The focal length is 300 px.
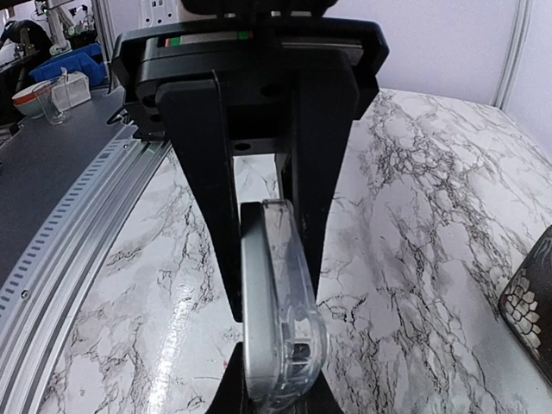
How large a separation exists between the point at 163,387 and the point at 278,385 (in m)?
0.169

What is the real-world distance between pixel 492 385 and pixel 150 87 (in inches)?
11.49

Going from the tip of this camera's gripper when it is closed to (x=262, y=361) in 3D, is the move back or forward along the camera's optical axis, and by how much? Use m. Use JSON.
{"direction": "back", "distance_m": 0.031}

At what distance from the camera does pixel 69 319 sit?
217 millimetres

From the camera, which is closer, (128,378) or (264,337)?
(264,337)

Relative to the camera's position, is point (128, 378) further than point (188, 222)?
No

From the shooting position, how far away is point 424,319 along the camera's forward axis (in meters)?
0.214

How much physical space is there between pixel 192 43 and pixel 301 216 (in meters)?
0.066

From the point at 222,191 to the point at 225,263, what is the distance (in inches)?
0.91

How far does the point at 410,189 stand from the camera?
33.9 centimetres

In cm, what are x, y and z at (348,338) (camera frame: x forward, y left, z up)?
(20.8, -6.2, -10.3)

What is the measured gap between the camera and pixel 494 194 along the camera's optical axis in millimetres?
329

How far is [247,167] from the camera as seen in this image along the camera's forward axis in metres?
0.377

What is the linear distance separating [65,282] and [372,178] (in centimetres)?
37.2

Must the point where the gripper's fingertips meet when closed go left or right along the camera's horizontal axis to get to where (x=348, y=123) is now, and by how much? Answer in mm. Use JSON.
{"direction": "right", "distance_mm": 23}

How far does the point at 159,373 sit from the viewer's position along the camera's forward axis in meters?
0.187

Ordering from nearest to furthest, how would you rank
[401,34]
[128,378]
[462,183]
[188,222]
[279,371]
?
[279,371] < [128,378] < [188,222] < [462,183] < [401,34]

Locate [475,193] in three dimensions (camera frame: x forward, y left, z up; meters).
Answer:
(0.330, -0.276, 0.015)

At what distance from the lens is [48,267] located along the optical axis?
0.259m

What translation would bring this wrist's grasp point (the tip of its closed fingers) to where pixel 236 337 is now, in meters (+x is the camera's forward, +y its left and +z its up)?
(0.119, 0.026, -0.050)

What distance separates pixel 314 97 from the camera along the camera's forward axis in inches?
3.33

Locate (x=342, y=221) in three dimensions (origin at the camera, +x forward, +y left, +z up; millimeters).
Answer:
(302, -77, -17)

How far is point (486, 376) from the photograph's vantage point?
166 mm

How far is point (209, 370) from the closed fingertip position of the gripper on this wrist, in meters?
0.128

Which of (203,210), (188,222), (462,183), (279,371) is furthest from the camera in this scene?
(462,183)

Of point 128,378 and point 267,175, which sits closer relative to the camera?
point 128,378

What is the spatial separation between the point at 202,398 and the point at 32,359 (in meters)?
0.165
